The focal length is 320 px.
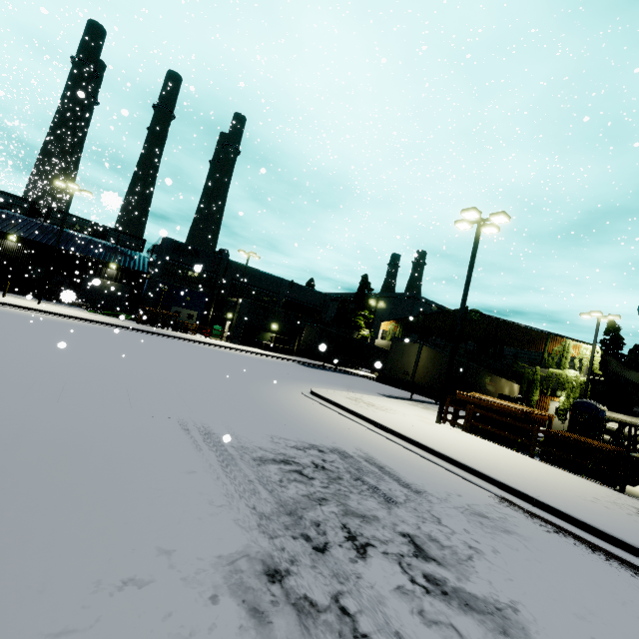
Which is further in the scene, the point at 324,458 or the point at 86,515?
the point at 324,458

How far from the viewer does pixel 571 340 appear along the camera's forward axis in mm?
27234

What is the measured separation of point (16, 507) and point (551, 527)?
8907 mm

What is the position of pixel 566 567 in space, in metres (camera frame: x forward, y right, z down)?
(5.10, 3.94, 3.96)

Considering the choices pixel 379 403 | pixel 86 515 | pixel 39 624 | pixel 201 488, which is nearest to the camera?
pixel 39 624

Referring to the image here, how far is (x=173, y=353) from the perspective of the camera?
18.0 m

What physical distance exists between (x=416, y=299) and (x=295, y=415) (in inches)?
2182

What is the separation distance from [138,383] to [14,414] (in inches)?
164

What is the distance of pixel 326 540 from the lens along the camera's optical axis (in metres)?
4.25

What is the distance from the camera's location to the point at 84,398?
7406mm

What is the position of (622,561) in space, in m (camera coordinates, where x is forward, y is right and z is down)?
(5.76, 5.46, 4.37)

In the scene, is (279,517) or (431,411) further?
(431,411)

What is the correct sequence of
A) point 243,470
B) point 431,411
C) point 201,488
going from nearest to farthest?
point 201,488 → point 243,470 → point 431,411

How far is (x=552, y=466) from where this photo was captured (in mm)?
11242

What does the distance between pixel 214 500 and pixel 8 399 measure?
507 centimetres

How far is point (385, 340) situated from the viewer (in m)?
44.1

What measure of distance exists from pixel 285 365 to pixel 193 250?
69.4ft

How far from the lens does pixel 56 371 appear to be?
9.02 metres

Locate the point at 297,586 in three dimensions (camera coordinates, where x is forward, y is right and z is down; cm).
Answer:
(333, -23, 279)

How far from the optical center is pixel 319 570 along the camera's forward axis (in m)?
3.65

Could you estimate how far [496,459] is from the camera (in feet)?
33.6

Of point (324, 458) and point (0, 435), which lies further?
point (324, 458)

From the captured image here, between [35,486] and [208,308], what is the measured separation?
37048 millimetres
